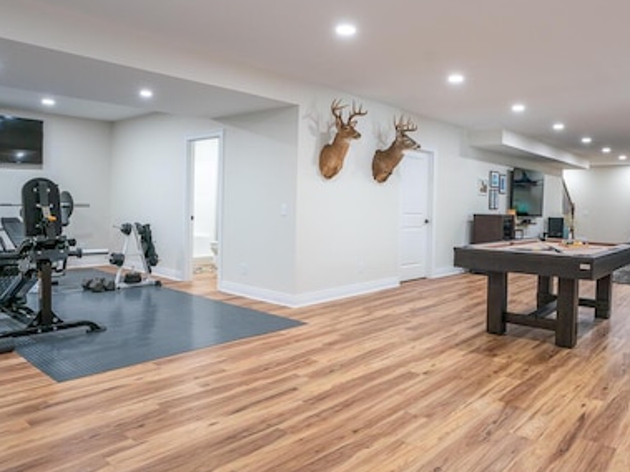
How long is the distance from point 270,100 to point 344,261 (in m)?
2.20

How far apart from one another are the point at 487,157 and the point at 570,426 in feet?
24.1

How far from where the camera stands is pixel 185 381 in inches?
132

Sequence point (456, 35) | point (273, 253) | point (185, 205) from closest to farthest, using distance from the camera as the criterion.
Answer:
point (456, 35), point (273, 253), point (185, 205)

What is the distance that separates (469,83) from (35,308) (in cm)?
540

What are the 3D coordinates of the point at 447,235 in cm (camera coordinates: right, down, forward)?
(231, -3, 807)

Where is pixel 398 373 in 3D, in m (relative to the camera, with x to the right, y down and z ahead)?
(0.60, 0.97, 3.43)

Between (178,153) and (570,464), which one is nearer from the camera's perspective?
(570,464)

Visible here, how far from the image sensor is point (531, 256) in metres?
4.01

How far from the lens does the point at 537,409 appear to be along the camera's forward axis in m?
2.79

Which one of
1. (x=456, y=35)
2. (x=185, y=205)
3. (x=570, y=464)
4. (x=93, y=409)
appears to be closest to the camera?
(x=570, y=464)

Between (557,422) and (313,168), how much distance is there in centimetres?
375

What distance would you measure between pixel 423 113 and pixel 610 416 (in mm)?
5181

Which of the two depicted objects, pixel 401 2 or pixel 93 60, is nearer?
pixel 401 2

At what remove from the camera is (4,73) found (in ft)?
14.4

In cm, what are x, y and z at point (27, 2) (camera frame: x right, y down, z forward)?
(-199, -164, 344)

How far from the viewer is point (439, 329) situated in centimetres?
457

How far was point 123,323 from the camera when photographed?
16.0 ft

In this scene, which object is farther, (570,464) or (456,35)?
(456,35)

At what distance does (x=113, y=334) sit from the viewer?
14.7 ft

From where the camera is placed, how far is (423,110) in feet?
22.0

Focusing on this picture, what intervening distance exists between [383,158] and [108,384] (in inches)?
165

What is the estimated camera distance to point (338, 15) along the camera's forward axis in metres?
3.37
